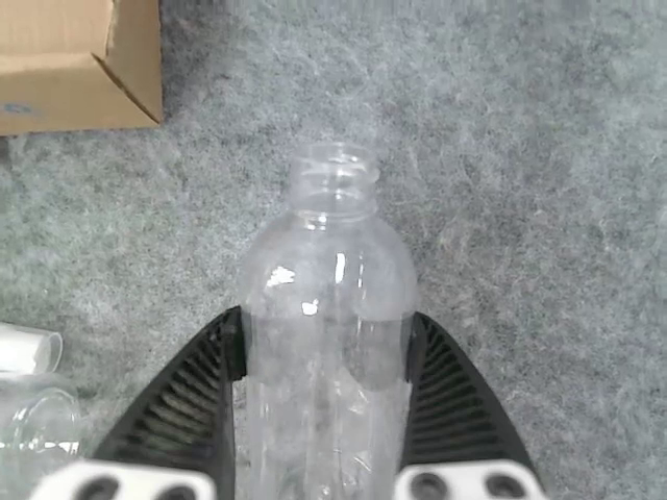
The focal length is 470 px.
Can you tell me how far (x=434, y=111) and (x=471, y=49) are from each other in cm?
3.3

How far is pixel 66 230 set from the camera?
0.185 m

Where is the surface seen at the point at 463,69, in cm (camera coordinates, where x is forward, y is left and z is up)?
(20.0, -5.1, 7.7)

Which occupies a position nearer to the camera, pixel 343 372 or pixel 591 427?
pixel 343 372

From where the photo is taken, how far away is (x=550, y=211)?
7.62 inches

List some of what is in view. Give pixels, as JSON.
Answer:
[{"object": "clear uncapped plastic bottle", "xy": [328, 282]}]

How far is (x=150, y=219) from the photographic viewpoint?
7.36 inches

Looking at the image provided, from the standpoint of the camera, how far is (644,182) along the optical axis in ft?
0.645

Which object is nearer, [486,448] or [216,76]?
[486,448]

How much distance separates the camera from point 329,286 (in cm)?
14.2

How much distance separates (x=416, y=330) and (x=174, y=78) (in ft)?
0.479

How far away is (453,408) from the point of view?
95 millimetres

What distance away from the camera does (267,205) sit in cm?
19.0

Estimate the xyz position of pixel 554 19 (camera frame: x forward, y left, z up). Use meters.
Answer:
(0.204, -0.091, 0.100)

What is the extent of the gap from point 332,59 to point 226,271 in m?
0.099

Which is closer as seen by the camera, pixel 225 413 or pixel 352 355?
pixel 225 413

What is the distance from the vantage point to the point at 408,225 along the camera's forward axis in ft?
0.627

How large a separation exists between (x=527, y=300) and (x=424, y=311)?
0.042 m
